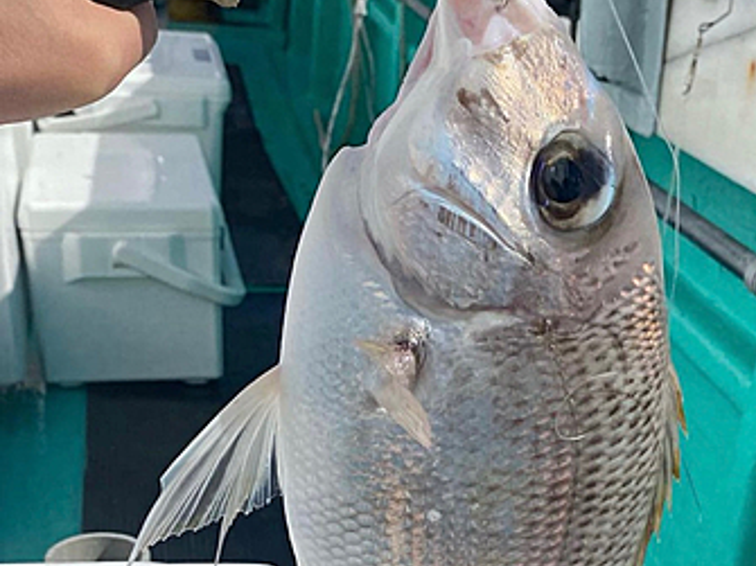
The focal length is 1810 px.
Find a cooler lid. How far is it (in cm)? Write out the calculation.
Location: (118, 186)
Endpoints: (23, 183), (213, 188)
Apparent span = √((213 - 23)² + (188 - 183)²) = 190 px
True span ≈ 33.0 cm
Depth = focal length × true span / apparent span = 1810 × 33.0 / 190 = 314.4 cm
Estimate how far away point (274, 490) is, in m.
1.289
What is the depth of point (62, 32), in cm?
111.2
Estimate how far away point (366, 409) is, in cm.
121.5
